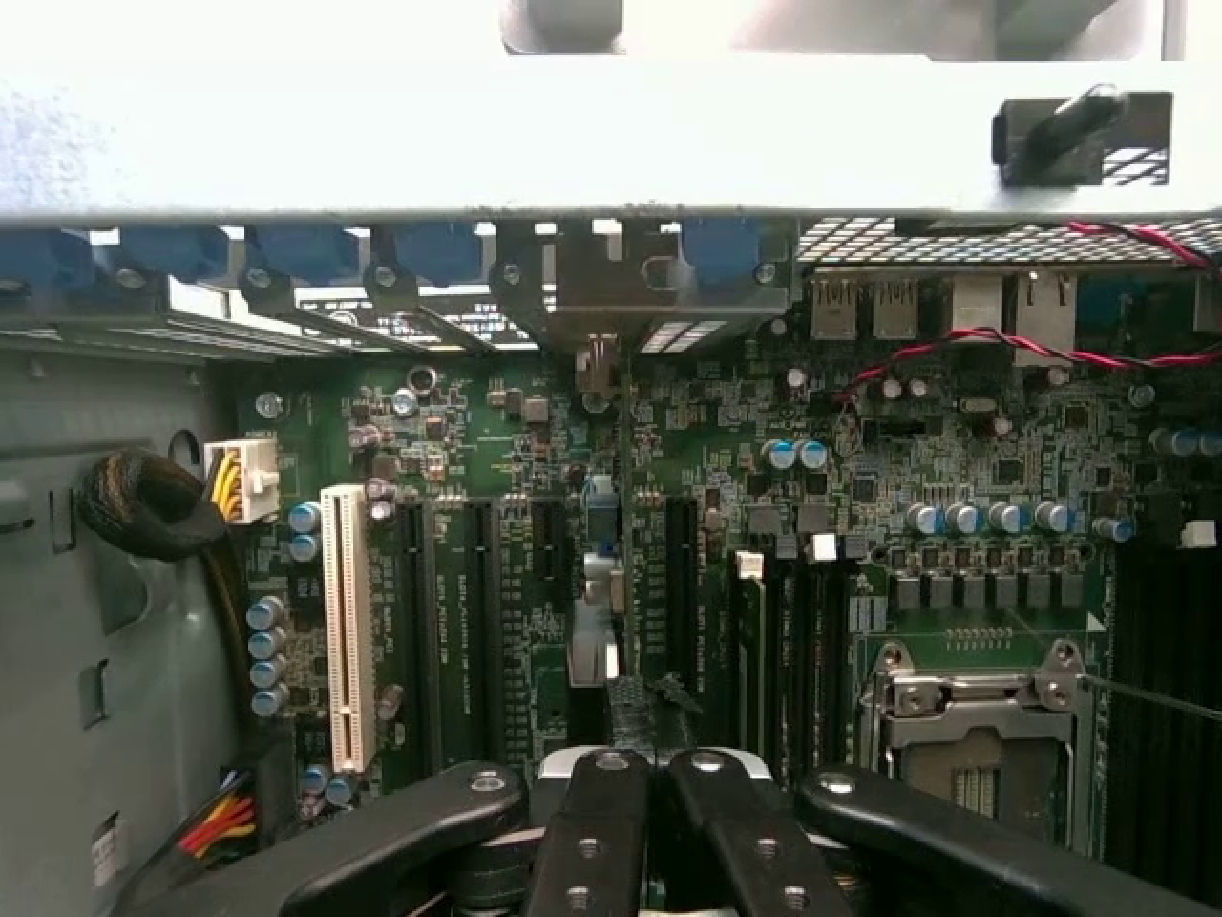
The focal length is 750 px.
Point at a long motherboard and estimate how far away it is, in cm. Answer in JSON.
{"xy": [867, 577], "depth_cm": 23.6}
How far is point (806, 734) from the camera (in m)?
0.237
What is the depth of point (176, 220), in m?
0.082
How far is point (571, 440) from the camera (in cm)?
23.2
